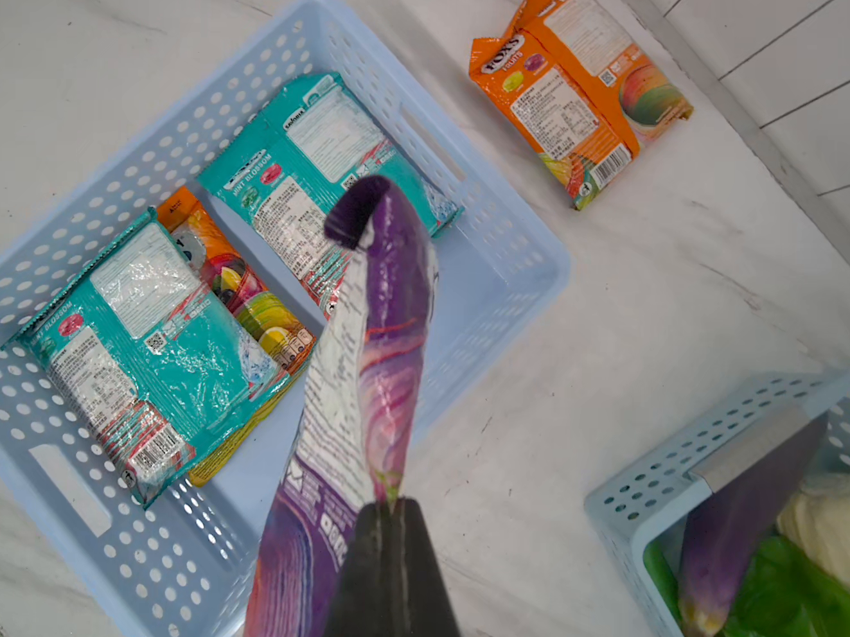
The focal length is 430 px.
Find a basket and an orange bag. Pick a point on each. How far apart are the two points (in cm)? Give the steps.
Basket: pixel (164, 564), depth ≈ 29.1 cm
Orange bag: pixel (566, 74), depth ≈ 35.7 cm
Gap in the image plane ≈ 45.2 cm
Depth gap = 35.7 − 29.1 = 6.6 cm
Straight-line distance = √(gap in the image plane² + depth gap²) = √(45.2² + 6.6²) = 45.7 cm
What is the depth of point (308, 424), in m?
0.115
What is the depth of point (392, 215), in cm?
10.1
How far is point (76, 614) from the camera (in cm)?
32.0
